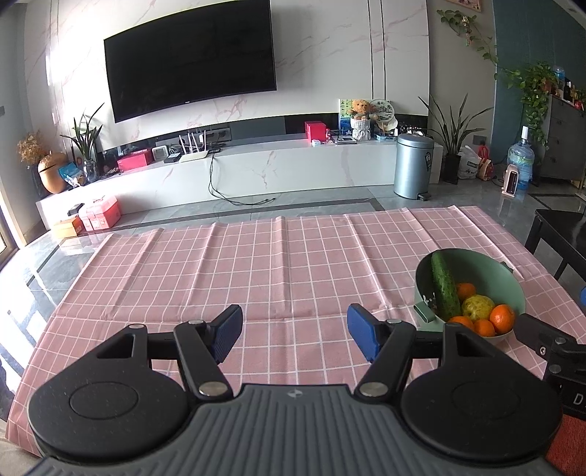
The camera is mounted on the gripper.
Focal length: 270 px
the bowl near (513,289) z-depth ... 0.33 m
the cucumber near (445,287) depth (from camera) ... 0.36 m
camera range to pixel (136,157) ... 1.69 m
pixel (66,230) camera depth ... 1.57 m
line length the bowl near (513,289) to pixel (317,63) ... 1.81 m
